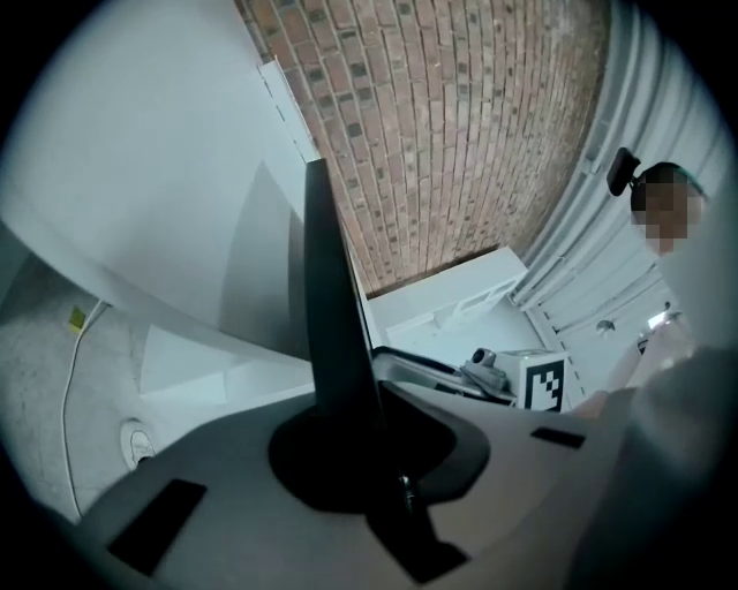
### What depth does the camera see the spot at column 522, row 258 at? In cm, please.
about 164.9 cm

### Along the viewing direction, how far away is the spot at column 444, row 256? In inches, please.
about 44.7 in

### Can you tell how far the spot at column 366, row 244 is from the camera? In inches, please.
about 33.6 in

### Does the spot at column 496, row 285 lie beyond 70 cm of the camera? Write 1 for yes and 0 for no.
1

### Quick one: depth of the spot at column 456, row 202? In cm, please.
about 76.5 cm

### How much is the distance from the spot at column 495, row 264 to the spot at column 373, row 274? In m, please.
about 0.912 m

